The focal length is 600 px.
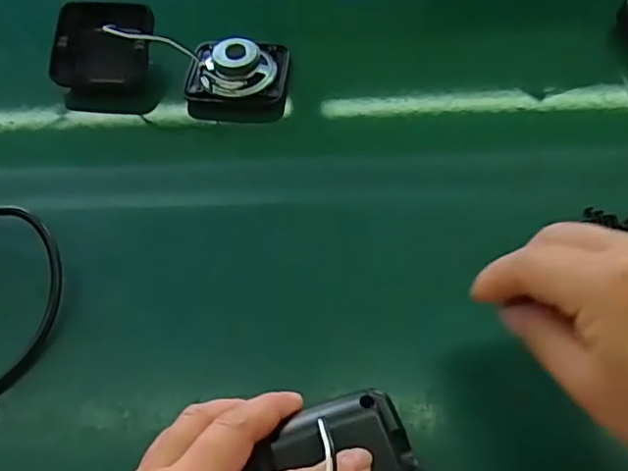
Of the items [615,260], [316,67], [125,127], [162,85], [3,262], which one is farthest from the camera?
[316,67]

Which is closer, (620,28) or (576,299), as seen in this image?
(576,299)

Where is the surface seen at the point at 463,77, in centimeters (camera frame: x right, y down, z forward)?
(18.9, -20.1, 77.6)

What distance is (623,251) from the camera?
22.1 cm

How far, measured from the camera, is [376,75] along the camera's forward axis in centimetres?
78.5

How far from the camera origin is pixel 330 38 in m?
0.764

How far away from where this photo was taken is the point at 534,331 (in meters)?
0.252

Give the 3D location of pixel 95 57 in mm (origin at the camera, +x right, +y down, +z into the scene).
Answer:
(-169, -138, 456)

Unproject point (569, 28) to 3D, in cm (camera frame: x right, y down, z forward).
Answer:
(29.5, -23.9, 71.8)

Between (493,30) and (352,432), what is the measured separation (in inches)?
24.42

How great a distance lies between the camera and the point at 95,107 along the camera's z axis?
45.6 centimetres

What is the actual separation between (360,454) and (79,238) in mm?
205

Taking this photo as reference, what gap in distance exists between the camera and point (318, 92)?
0.778 metres

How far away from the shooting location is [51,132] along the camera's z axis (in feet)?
1.374

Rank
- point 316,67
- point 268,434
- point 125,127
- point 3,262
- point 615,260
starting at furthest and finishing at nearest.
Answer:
point 316,67
point 125,127
point 3,262
point 268,434
point 615,260

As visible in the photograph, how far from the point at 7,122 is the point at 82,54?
0.077 meters

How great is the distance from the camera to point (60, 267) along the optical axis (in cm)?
33.6

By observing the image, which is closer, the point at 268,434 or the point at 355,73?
the point at 268,434

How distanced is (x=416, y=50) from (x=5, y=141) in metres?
0.527

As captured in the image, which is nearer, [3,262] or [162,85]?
[3,262]

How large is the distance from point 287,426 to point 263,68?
0.268 meters

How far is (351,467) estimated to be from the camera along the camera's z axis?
25.0 cm

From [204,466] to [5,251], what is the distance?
0.217 m
